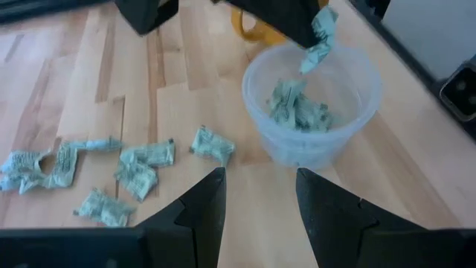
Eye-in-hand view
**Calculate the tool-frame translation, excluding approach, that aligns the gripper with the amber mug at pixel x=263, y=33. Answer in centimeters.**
Go 2.1 centimeters right and 7.5 centimeters up.

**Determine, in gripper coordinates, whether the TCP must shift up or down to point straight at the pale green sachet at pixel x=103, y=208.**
Shift down.

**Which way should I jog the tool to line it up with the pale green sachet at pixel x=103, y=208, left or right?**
From what I can see, left.

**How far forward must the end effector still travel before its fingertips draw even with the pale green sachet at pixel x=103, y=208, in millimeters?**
Close to 97 millimeters.

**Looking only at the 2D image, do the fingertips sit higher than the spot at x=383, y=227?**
Yes.

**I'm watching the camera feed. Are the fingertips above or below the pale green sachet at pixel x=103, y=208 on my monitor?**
In the picture, the fingertips are above the pale green sachet at pixel x=103, y=208.

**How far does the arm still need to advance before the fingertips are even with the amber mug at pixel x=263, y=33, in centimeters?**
The amber mug at pixel x=263, y=33 is 26.1 centimeters ahead.

